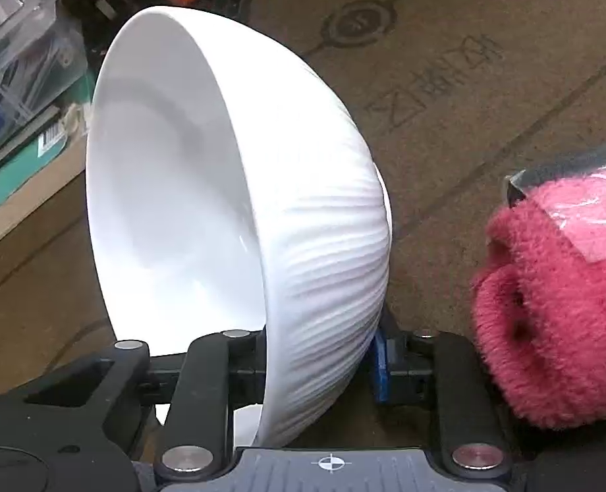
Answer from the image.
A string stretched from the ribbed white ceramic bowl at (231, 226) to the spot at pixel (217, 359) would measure 9 cm.
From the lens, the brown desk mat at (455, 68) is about 21 cm away.
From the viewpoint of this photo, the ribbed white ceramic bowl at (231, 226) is 18 cm away.
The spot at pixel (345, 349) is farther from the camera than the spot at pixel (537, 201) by 3 cm.
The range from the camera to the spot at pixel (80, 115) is 27 cm.
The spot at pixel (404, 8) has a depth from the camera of 25 cm.
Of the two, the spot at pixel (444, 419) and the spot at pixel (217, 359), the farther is the spot at pixel (217, 359).
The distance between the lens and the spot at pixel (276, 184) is 9 cm.
